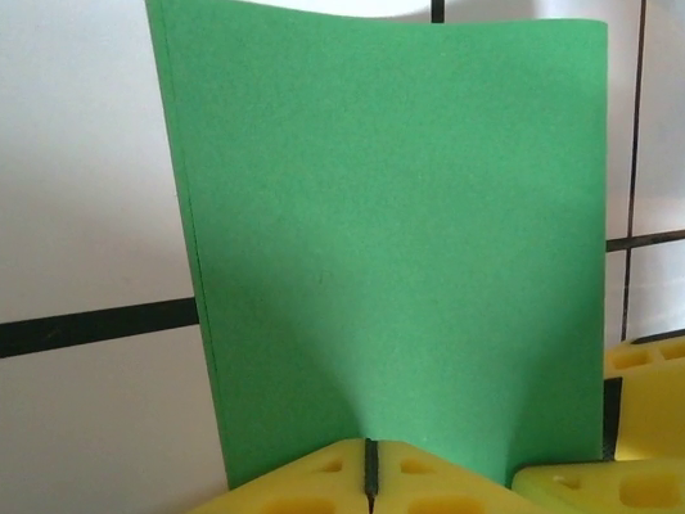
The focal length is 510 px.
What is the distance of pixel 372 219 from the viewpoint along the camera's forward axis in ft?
0.297

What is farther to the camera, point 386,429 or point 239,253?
point 386,429

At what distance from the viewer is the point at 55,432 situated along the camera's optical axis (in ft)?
0.202

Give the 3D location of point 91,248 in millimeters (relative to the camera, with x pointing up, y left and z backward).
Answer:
(1, 30, -63)

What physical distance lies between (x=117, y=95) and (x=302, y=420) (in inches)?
2.20

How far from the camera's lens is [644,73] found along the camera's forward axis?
0.537 ft

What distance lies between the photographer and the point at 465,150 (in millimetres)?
99

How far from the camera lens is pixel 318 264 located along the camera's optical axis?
0.085 m

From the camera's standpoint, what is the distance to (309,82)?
0.081 metres

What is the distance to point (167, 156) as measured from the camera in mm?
68

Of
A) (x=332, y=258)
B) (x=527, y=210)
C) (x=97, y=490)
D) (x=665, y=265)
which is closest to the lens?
(x=97, y=490)

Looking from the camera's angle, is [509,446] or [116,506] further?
[509,446]

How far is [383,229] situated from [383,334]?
20 millimetres

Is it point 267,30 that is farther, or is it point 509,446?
point 509,446

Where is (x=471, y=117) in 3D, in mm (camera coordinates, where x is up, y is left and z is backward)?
(27, -25, -99)

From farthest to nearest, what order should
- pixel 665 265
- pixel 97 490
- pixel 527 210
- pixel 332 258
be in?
1. pixel 665 265
2. pixel 527 210
3. pixel 332 258
4. pixel 97 490

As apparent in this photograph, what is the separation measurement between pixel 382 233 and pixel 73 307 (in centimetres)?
5.1

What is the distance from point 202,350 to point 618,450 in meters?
0.119

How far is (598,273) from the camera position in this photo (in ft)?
0.374

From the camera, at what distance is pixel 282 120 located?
0.079 metres

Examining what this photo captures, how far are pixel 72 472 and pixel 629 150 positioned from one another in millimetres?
170

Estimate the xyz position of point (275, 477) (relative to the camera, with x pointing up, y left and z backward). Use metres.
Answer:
(-0.033, 0.010, -0.075)
